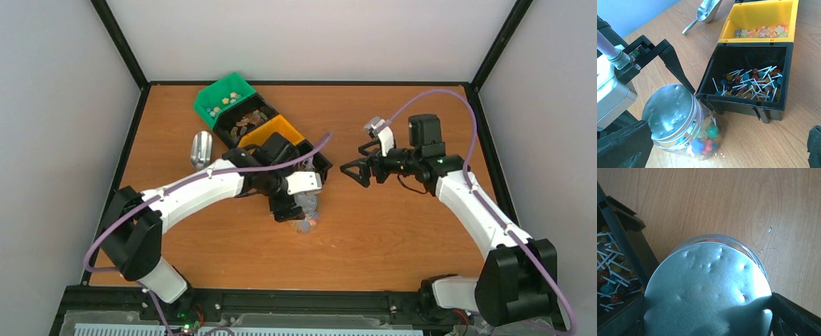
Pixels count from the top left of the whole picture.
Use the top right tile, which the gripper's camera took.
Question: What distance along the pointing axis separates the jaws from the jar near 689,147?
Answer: The jar near 689,147: 0.091m.

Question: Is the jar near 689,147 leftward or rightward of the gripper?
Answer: Easy: left.

